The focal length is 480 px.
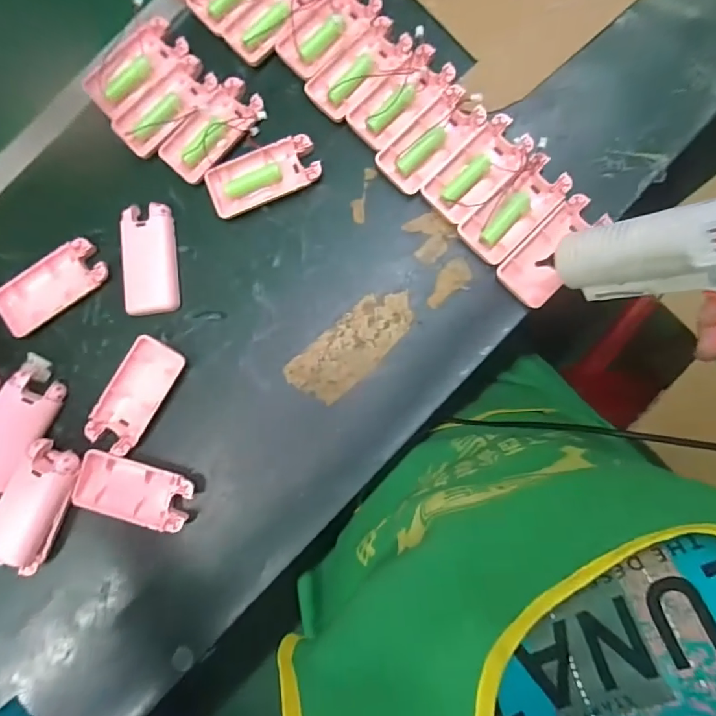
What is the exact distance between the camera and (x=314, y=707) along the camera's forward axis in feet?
0.674

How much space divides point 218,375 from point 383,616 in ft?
0.798

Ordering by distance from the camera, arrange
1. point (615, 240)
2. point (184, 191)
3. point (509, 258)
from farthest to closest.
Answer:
point (184, 191)
point (509, 258)
point (615, 240)

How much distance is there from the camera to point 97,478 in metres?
0.416

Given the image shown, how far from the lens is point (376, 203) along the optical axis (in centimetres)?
40.7

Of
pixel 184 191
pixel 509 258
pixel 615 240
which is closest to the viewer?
pixel 615 240

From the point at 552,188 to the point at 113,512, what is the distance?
17.59 inches

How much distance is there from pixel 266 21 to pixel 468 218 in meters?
0.252

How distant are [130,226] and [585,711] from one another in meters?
0.438

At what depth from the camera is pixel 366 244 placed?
15.99 inches

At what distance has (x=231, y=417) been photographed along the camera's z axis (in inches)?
16.32

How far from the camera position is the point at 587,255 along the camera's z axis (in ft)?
1.017

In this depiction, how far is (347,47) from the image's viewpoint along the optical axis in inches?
15.94

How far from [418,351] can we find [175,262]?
8.77 inches

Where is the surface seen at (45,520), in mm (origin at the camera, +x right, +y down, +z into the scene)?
(-251, 129, 405)

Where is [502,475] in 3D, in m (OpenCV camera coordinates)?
(0.099, 0.079, 0.331)

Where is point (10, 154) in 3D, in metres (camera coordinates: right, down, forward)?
(-0.311, -0.184, 0.431)

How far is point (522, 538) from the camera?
259 mm

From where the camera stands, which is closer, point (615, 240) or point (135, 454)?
point (615, 240)

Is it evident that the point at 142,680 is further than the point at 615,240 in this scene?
Yes

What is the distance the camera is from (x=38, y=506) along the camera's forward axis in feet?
1.319

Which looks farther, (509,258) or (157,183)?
(157,183)

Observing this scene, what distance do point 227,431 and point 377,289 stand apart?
17.4 centimetres
